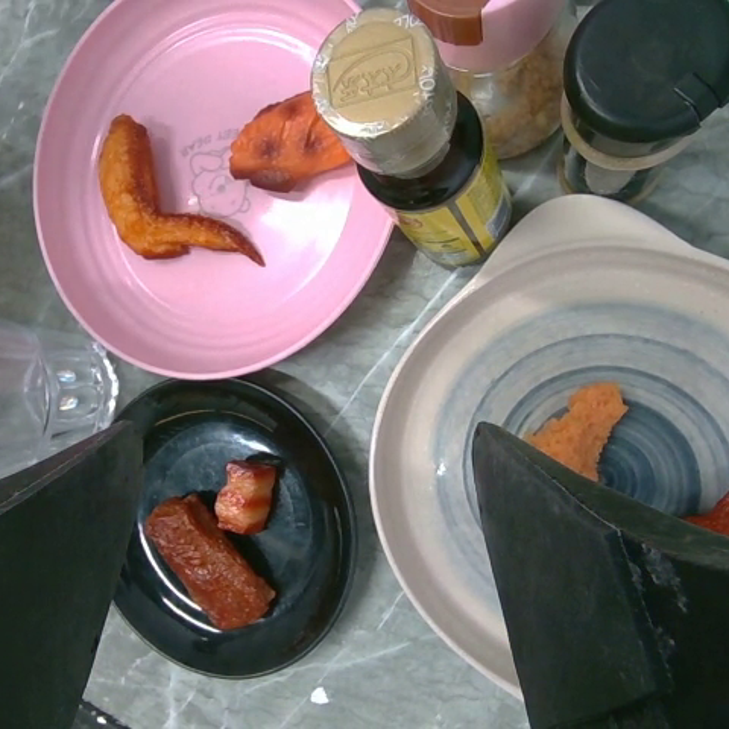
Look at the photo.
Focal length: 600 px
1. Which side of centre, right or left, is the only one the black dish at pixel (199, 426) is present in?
Left
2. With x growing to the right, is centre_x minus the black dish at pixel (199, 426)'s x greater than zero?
Yes
